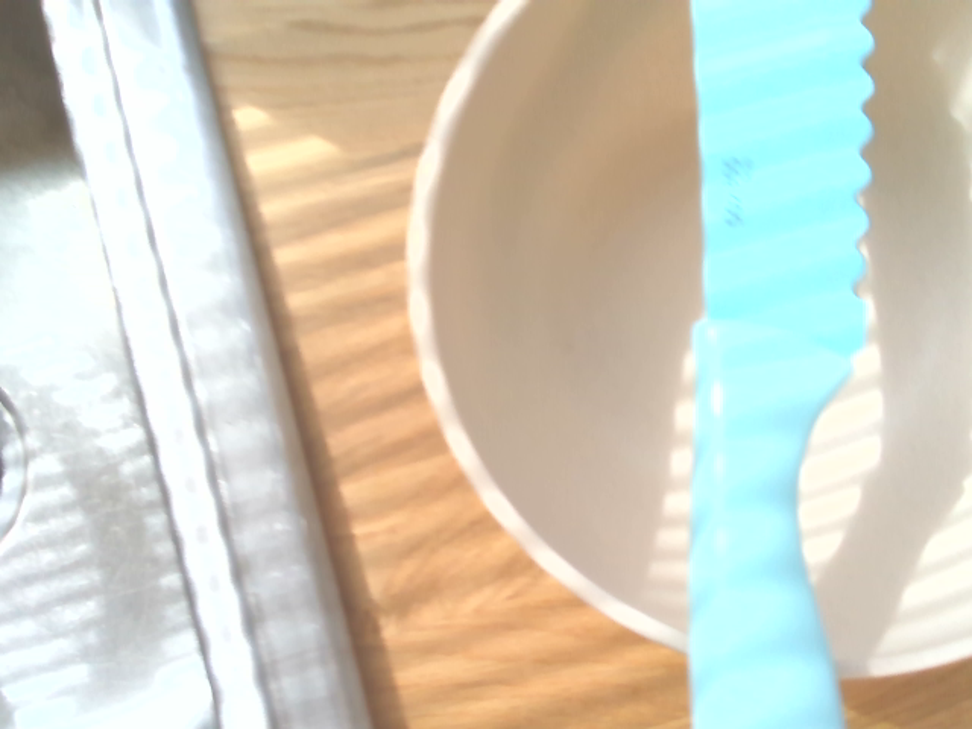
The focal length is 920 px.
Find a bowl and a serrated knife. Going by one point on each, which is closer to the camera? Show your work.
Bowl: pixel (562, 304), depth ≈ 26.7 cm
Serrated knife: pixel (775, 381), depth ≈ 18.5 cm
Compare the depths: 18.5 < 26.7
Answer: serrated knife
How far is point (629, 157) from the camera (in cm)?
26.9
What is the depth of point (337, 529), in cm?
28.1
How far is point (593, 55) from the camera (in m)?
0.236
